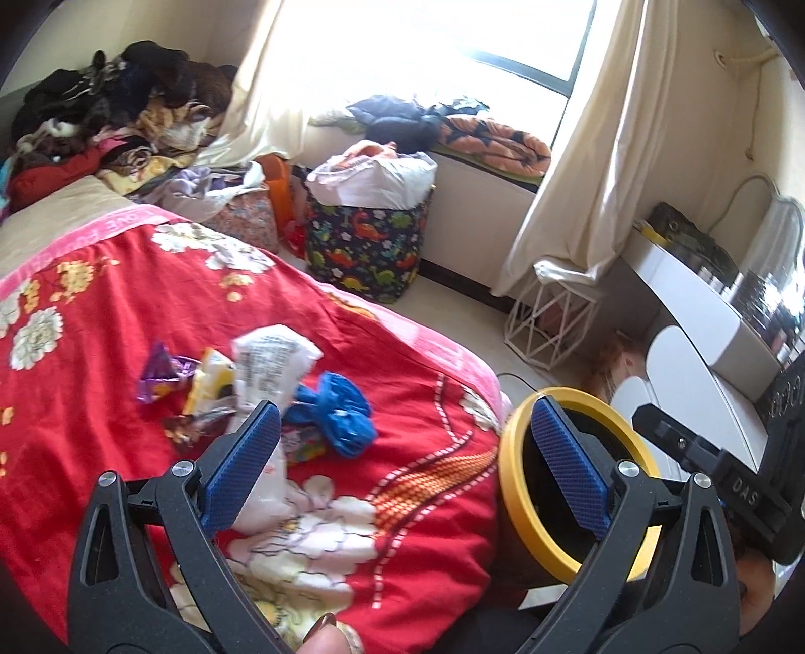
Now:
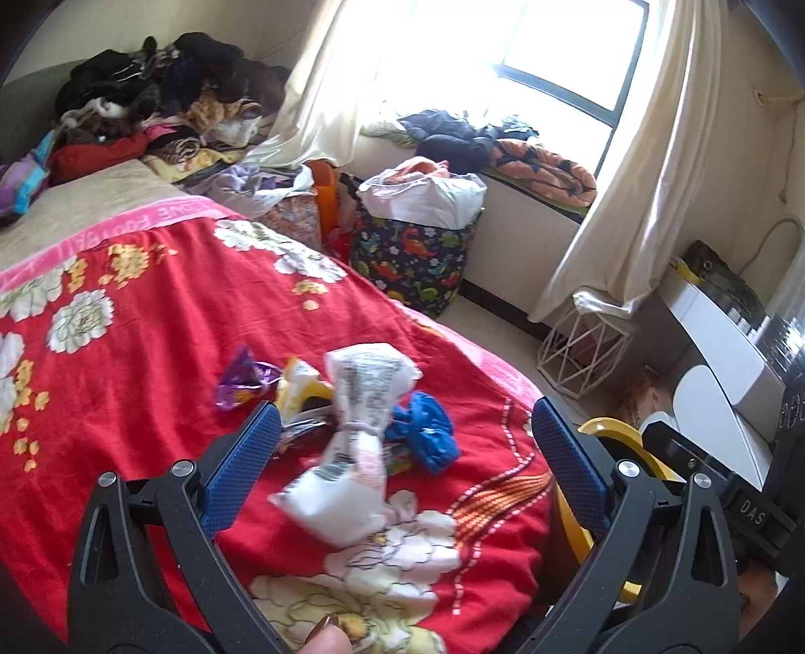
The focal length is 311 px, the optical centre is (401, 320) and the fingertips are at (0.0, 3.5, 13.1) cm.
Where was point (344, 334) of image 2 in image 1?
[265, 322]
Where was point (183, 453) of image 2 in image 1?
[112, 447]
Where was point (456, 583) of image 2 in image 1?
[375, 574]
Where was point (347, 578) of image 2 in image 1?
[250, 564]
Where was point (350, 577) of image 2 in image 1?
[253, 563]
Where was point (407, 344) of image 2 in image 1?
[329, 326]
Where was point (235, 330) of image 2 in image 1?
[164, 329]
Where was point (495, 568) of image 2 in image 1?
[422, 558]
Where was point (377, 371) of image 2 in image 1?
[271, 353]
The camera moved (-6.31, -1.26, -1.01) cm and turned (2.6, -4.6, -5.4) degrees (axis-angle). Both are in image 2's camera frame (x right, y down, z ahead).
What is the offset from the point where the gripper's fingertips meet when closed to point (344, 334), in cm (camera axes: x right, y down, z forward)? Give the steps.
Match in image 1: (265, 322)
Lens distortion: too large to triangulate
Depth by eye ≈ 35.0 cm
Right of the camera ≈ -6.6 cm
Down from the camera ≈ 1.6 cm
From the fingertips = (right, down, depth) − fingertips = (-6.6, 1.6, 35.0) − (0.0, 3.5, 13.1) = (-6.6, -1.9, 21.9) cm
Would closing now pinch that exact spot? no
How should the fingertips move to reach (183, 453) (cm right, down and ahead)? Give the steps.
Match in image 1: (112, 447)
Lens distortion: too large to triangulate
Depth by eye ≈ 16.9 cm
Right of the camera ≈ -16.0 cm
Down from the camera ≈ 9.7 cm
From the fingertips = (right, down, depth) − fingertips = (-16.0, 9.7, 16.9) − (0.0, 3.5, 13.1) = (-16.0, 6.2, 3.8) cm
Would closing now pinch that exact spot? no
